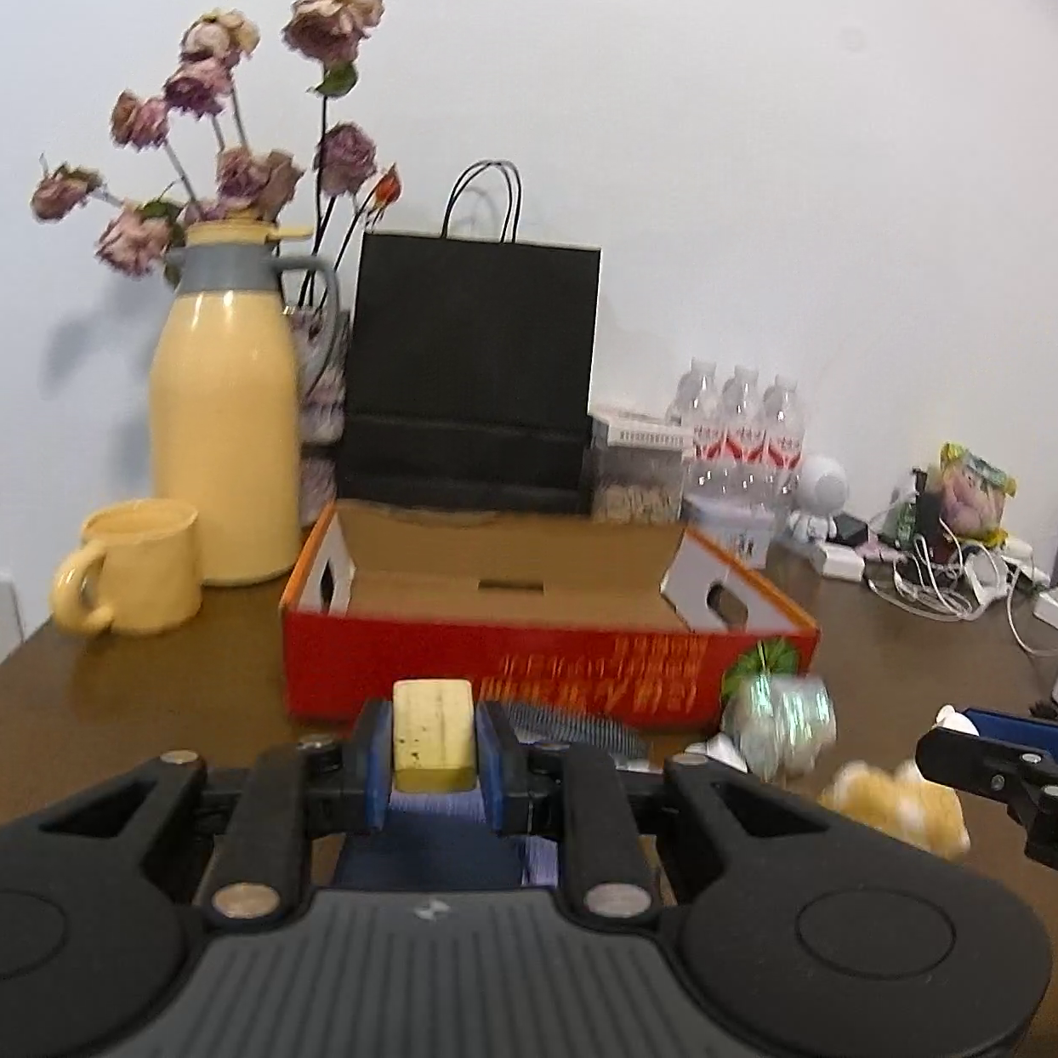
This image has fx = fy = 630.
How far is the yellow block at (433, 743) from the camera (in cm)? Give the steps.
Actual size ≈ 2.7 cm
Endpoints: (432, 678), (435, 792)
Size in the image = √((435 - 432)² + (792 - 678)²) = 114 px
Distance = focal length × actual size / size in the image = 630 × 2.7 / 114 = 14.9 cm
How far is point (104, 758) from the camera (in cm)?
31.1
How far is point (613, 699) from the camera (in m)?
0.360
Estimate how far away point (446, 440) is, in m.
0.662
